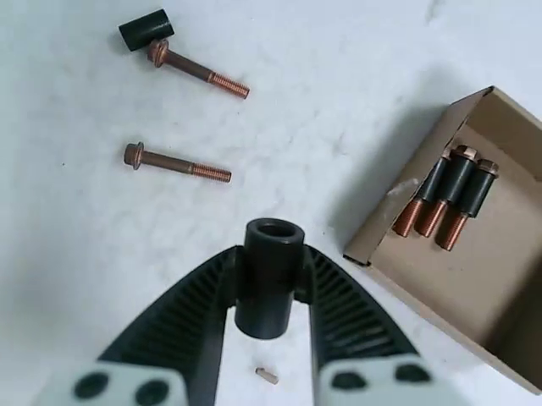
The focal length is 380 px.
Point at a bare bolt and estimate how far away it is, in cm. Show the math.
Pixel: (176, 162)
Edge pixels: (124, 154), (215, 166)
Size in the image = √((215 − 124)² + (166 − 154)²) = 92 px
Actual size ≈ 6.1 cm
Depth = focal length × actual size ÷ size in the image = 380 × 6.1 ÷ 92 = 25.2 cm
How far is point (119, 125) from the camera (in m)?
0.272
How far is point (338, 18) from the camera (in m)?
0.287
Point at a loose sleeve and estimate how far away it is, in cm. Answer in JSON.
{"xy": [146, 31], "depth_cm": 25.6}
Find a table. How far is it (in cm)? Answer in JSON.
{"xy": [76, 255], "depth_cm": 26.7}
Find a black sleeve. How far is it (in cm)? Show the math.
Pixel: (269, 288)
Edge pixels: (239, 279), (310, 279)
Size in the image = 310 − 239 = 71 px
Actual size ≈ 2.4 cm
Depth = focal length × actual size ÷ size in the image = 380 × 2.4 ÷ 71 = 12.8 cm
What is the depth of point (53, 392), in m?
0.072
